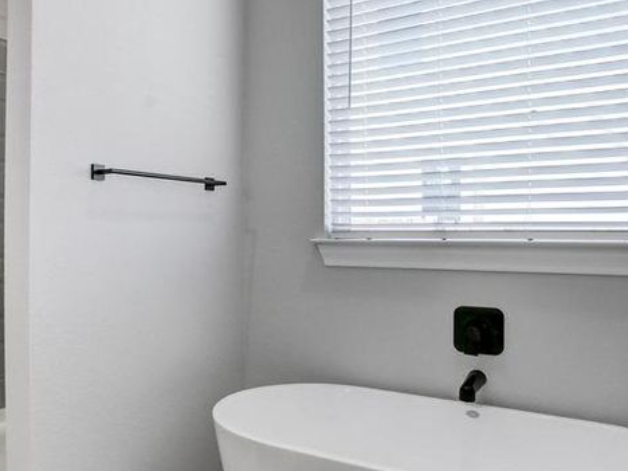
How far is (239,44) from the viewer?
2.51 m

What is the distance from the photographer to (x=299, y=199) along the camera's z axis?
2.40m

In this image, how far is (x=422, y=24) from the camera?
221 cm

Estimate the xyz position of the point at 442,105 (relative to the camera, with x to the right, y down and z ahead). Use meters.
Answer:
(0.44, -0.45, 2.17)

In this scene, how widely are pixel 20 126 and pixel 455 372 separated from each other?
5.29 ft

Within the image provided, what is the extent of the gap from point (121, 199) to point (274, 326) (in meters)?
0.89

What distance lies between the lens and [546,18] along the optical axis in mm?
2033

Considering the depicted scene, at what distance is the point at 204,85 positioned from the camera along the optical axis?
229 centimetres

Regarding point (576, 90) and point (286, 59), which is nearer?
point (576, 90)

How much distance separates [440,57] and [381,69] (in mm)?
213

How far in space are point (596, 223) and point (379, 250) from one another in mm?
682

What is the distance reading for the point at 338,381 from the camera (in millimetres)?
2323

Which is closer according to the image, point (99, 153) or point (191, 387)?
point (99, 153)

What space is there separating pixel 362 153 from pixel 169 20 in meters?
0.87

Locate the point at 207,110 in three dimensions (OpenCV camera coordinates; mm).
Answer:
(-426, -491, 2310)

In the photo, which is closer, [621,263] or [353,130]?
[621,263]

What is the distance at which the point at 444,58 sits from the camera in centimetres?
217

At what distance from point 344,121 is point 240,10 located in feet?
2.28

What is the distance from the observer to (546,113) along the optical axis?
203 cm

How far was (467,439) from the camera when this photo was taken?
1.96 m

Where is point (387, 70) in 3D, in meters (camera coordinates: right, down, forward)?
(0.26, -0.61, 2.26)
